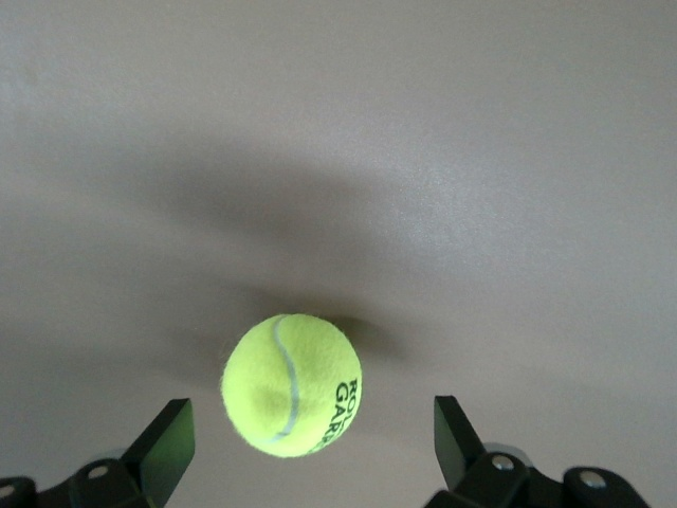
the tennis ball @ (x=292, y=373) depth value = 6.9 in
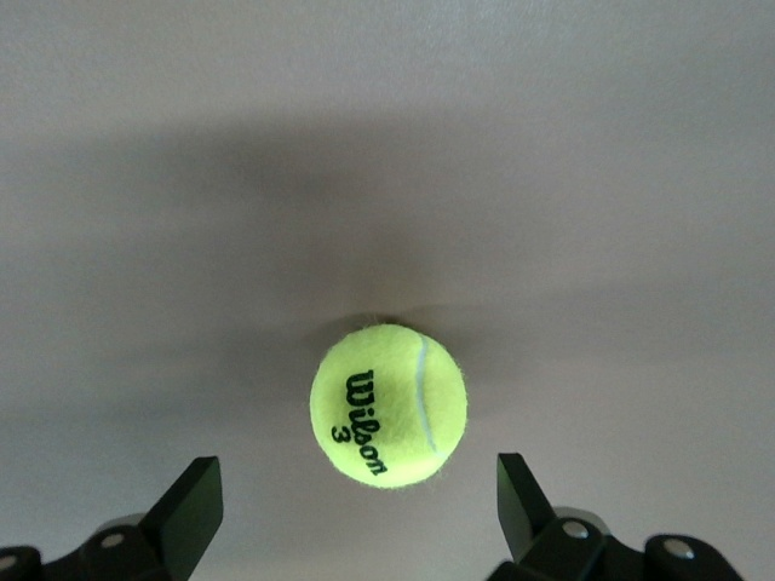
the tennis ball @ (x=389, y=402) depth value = 6.7 in
